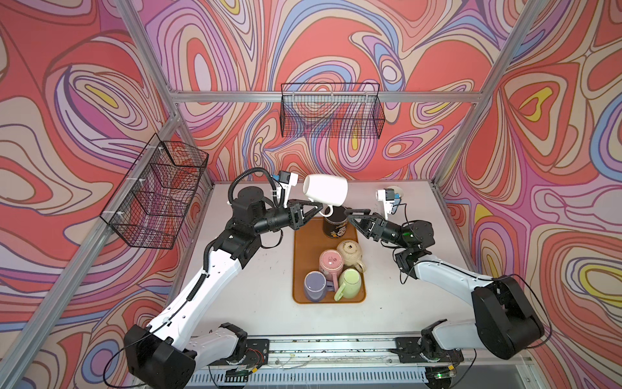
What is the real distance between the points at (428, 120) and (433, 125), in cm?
3.8
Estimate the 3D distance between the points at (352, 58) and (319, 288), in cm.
81.2
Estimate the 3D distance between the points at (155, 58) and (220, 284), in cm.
81.1
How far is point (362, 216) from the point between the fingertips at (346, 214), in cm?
5.8
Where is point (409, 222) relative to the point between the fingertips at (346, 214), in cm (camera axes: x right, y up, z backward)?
16.5, -2.0, 4.1
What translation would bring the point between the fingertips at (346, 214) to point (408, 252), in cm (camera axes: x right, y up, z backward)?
16.3, -10.3, 3.6
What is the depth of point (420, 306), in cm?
84.4
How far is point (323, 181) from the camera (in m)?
0.627
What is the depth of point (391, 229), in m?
0.665
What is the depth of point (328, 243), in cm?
100.5
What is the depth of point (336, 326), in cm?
81.1
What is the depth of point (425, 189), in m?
1.228
